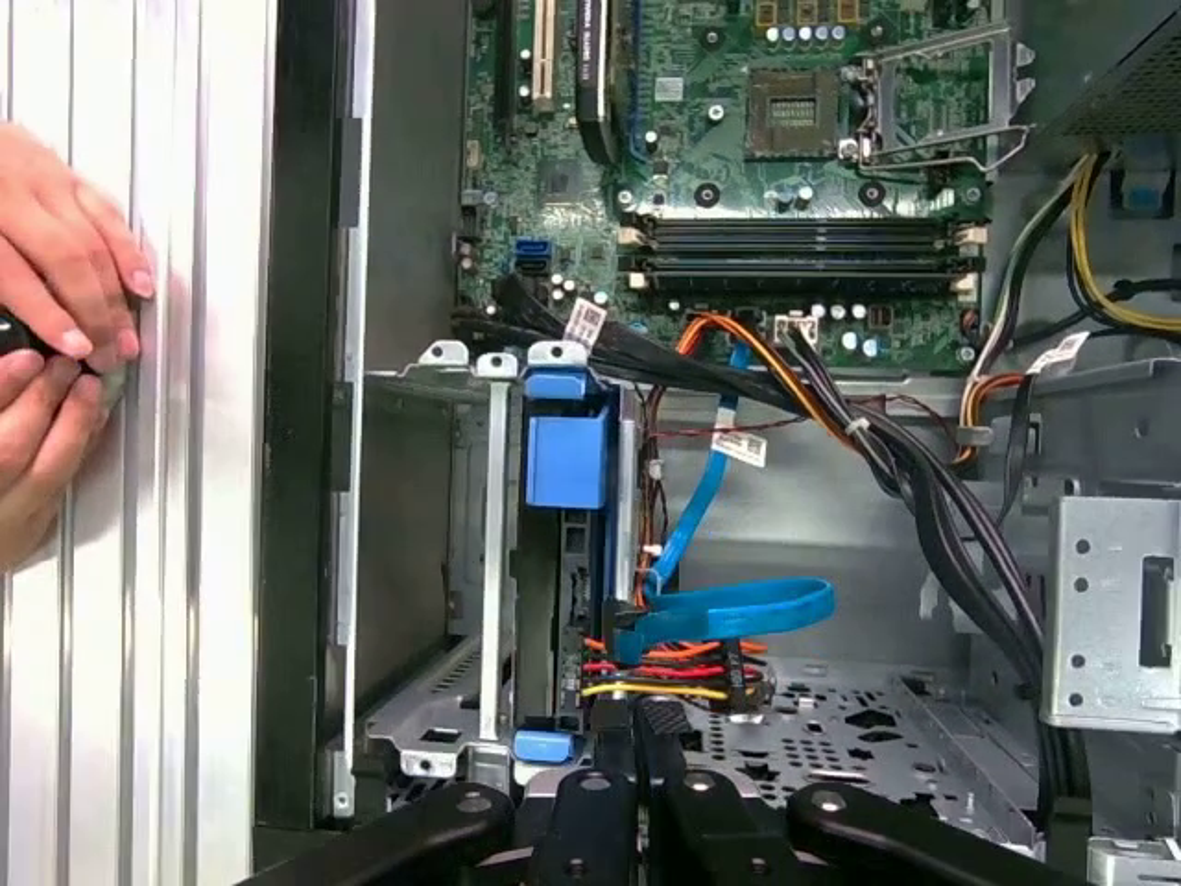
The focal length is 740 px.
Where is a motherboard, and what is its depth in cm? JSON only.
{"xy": [667, 170], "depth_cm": 34.9}
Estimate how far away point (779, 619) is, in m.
0.18
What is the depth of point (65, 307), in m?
0.37
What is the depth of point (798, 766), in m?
0.26
